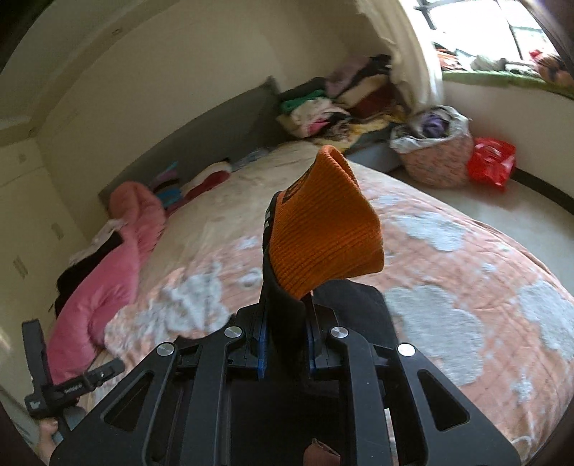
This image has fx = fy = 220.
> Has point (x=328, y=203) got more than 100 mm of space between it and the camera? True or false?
false
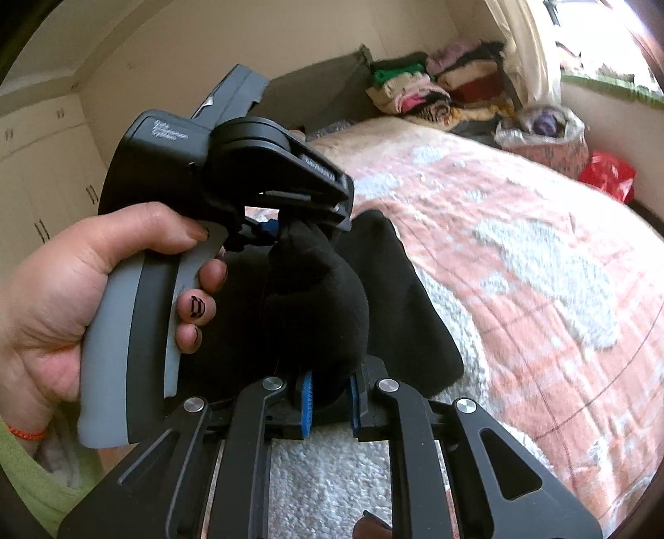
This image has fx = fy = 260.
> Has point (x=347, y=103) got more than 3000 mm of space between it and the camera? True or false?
false
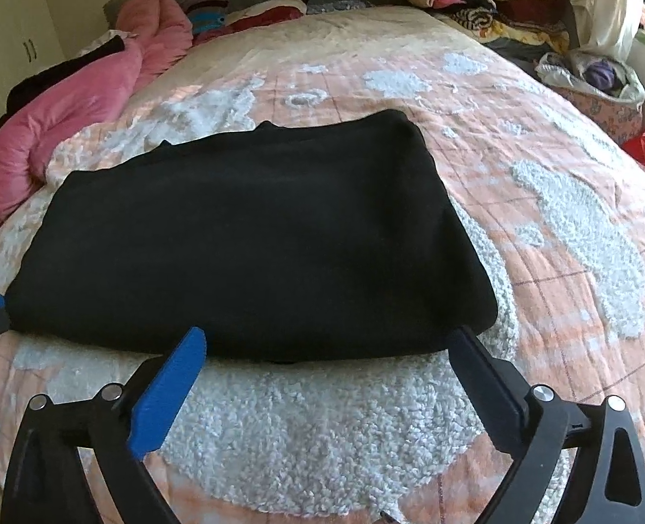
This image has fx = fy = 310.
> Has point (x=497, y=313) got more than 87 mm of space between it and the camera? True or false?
true
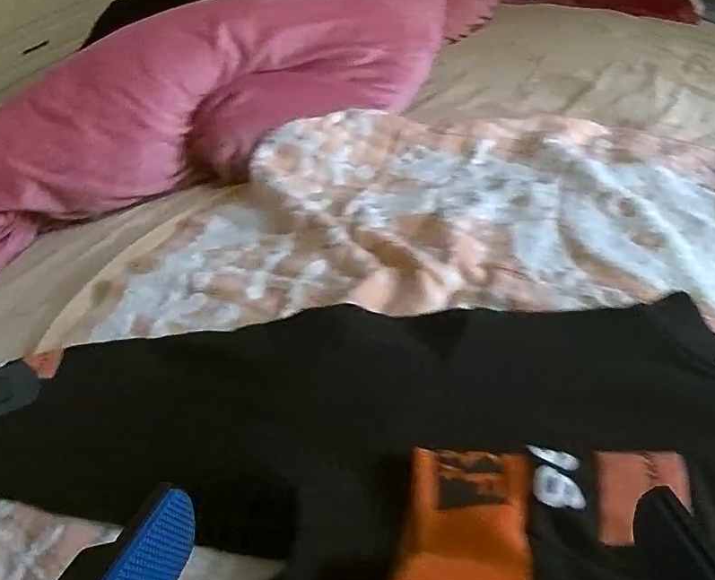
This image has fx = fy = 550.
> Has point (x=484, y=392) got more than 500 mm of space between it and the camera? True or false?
false
